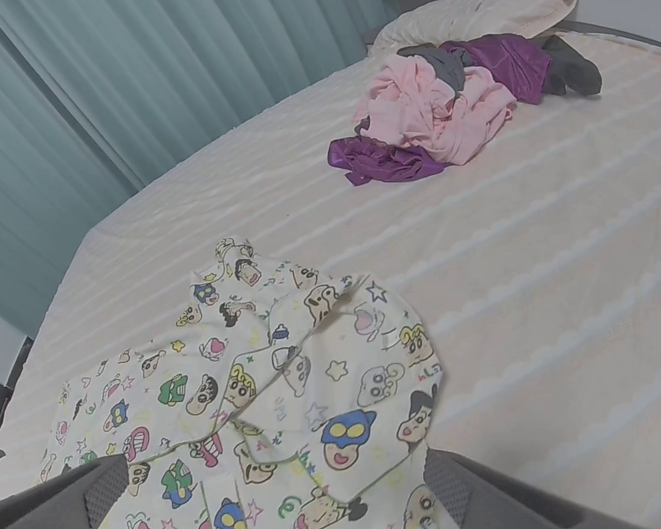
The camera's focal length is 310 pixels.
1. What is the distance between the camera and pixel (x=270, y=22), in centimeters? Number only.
126.8
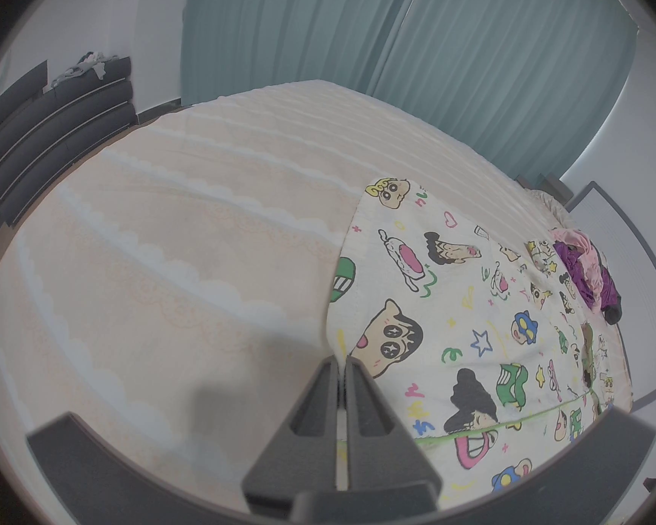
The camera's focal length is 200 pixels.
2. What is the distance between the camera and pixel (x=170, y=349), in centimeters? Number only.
8.0
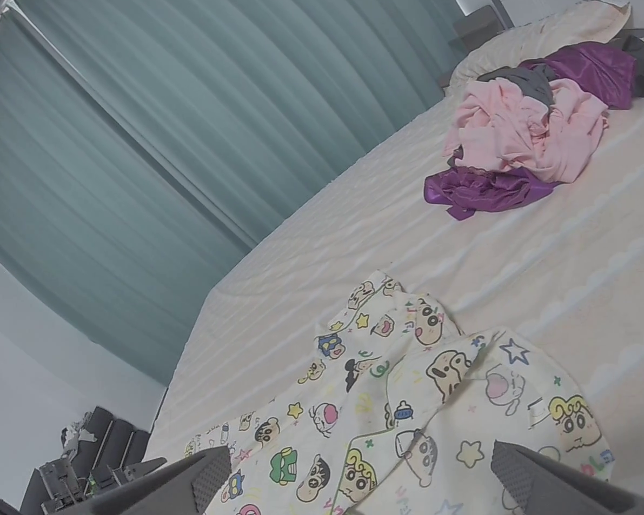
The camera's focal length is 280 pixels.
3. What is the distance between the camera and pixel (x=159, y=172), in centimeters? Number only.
149.3
